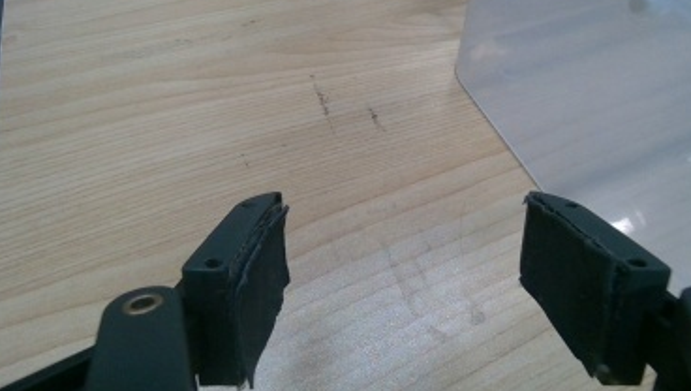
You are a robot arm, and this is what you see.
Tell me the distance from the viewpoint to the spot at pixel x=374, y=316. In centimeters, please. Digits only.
14.7
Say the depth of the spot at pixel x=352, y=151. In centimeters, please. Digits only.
18.7
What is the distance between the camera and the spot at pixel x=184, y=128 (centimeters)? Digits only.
19.7
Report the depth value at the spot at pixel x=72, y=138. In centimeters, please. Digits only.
19.5
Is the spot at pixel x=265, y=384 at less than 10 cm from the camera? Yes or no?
no
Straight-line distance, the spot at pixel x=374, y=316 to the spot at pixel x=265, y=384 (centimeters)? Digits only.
4.3
